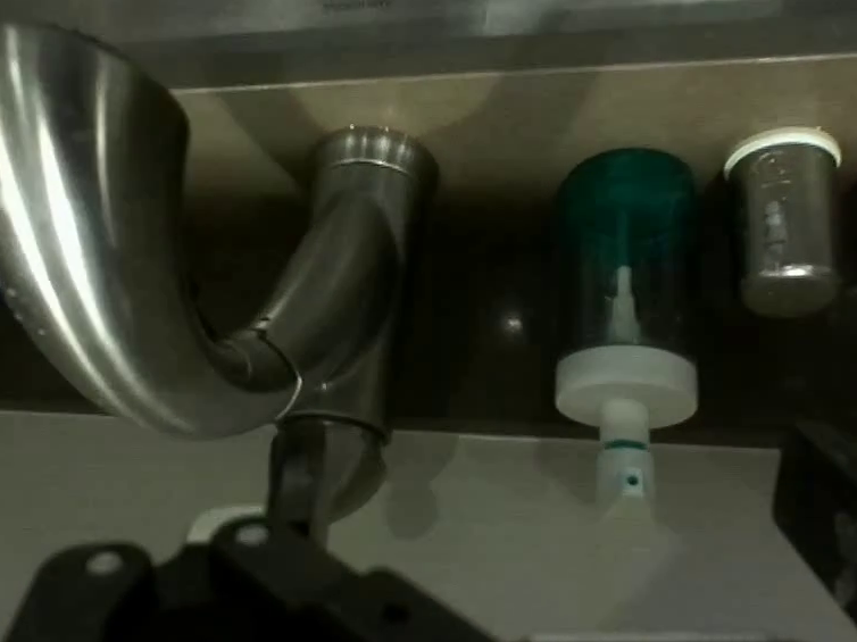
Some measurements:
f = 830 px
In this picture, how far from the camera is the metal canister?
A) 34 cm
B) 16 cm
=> A) 34 cm
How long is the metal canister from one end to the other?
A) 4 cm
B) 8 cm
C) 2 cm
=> B) 8 cm
